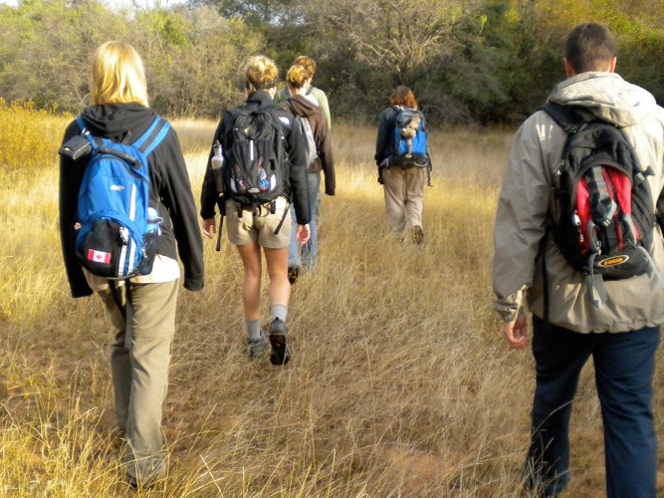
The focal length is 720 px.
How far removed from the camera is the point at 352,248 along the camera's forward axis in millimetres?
7270

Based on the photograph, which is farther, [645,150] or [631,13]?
[631,13]

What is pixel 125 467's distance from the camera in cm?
304

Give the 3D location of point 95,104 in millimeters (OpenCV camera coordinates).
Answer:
(-967, -591, 2912)

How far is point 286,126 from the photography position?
4.28 m

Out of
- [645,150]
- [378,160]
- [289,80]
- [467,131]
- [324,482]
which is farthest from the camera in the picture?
[467,131]

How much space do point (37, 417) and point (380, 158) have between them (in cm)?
512

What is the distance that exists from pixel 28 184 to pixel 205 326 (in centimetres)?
597

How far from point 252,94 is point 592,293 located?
254 centimetres

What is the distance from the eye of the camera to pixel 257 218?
427 centimetres

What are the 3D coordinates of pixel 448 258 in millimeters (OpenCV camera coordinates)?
(1180, 96, 7398)

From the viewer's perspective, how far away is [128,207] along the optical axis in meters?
2.69

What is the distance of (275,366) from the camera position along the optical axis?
14.5 ft

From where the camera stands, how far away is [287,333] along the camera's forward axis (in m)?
4.70

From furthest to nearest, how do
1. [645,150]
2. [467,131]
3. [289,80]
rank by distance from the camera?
[467,131]
[289,80]
[645,150]

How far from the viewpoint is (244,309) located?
191 inches

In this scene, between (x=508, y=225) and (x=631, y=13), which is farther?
(x=631, y=13)

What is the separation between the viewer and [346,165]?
1347 centimetres

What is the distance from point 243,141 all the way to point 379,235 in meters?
4.08

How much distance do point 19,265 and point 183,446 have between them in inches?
115

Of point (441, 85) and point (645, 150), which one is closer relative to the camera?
point (645, 150)

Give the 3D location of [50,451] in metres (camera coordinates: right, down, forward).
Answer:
(-1.12, 0.80, 2.82)

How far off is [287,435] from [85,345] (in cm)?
178
